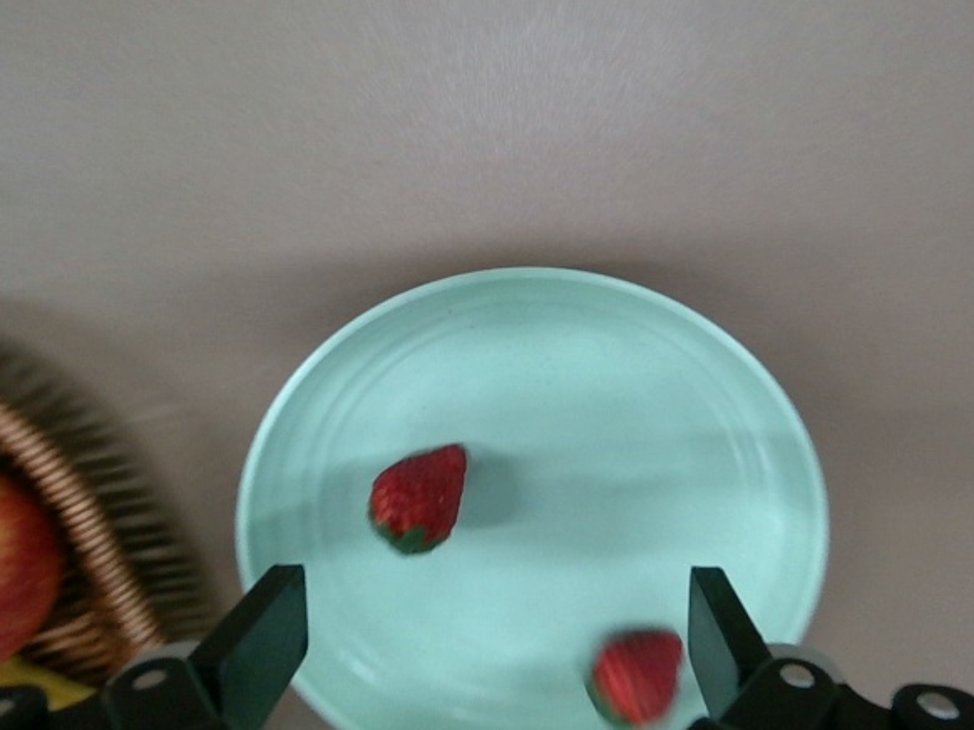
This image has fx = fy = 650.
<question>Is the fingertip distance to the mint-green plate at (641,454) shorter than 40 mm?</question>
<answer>No</answer>
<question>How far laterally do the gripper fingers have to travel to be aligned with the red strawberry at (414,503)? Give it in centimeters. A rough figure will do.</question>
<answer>Left 3 cm</answer>
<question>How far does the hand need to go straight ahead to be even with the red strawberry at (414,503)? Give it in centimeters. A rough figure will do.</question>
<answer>4 cm</answer>
